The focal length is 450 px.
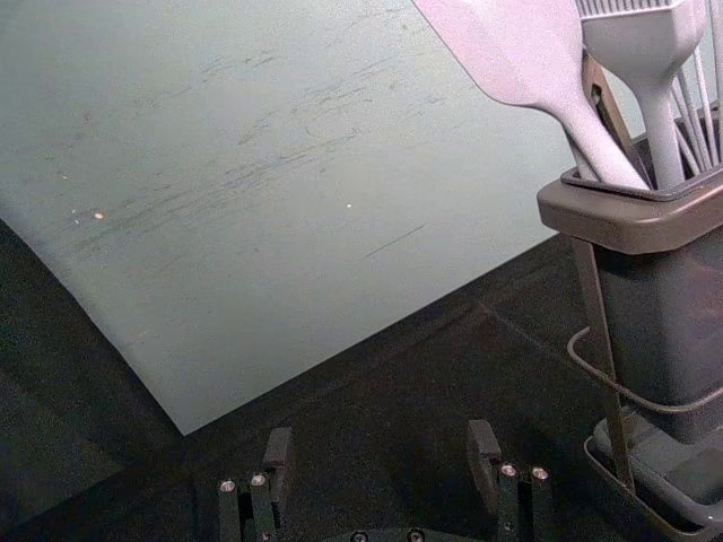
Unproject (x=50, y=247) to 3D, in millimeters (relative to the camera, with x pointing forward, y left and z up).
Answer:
(582, 413, 22)

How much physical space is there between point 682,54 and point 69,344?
66.2 cm

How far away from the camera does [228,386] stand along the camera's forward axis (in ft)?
2.356

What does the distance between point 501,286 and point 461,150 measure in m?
0.381

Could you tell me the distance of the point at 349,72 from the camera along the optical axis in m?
0.642

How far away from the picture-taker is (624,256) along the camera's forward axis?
0.499ft

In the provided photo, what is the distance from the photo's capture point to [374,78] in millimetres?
656

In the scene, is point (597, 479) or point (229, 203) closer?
point (597, 479)

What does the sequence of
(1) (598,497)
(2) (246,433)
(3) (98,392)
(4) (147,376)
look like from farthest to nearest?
(4) (147,376), (3) (98,392), (2) (246,433), (1) (598,497)

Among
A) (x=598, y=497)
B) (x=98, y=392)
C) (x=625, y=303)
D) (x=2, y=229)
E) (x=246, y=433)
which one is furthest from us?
(x=98, y=392)

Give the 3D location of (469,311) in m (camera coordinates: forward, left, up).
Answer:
(0.403, -0.096, -0.042)

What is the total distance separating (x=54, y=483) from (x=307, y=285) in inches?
16.19

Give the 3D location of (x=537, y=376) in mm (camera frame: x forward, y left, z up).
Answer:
(312, -122, -79)

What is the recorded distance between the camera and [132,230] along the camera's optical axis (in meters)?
0.608

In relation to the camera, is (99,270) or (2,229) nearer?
(2,229)

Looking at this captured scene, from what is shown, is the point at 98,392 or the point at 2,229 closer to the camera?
the point at 2,229

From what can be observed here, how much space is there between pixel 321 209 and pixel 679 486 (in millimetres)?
560

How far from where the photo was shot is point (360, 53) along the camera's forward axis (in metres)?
0.640

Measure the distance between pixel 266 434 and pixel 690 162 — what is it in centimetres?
32.5

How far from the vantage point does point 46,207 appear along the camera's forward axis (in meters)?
0.567

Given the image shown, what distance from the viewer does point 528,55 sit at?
0.140 meters

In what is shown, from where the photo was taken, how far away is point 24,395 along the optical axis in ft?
1.748

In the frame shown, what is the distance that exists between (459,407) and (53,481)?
528 millimetres
